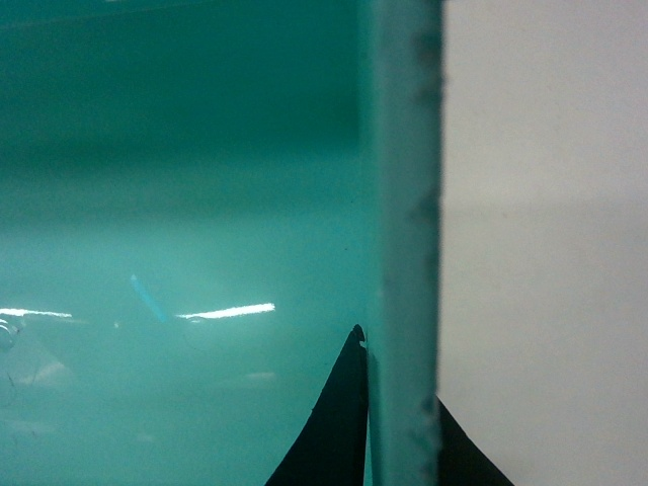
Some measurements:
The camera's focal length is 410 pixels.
- I want the depth gap: how far behind pixel <220, 296> is pixel <553, 427>? Roughly is fine.
- Approx. 0.06 m.
- Could you work out the distance between pixel <290, 232> and pixel <553, 427>? Roughly is fine.
- Approx. 0.17 m.
- the depth at pixel <482, 126>? Roughly is fine.
- Approx. 0.20 m.
- Between pixel <220, 296> and pixel <566, 414>, what's the distance? Roughly is fine.
- Approx. 0.18 m.
- is pixel <354, 401> further away than 0.03 m from cam
Return a boolean.
- True
- Which one is closer up, pixel <564, 214> or pixel <290, 232>?
- Pixel <290, 232>.
- In the actual world, pixel <482, 126> is how far from pixel <354, 401>? Roughly is fine.
- Approx. 0.17 m.
- please estimate depth for pixel <566, 414>
Roughly is fine.
- Approx. 0.21 m.
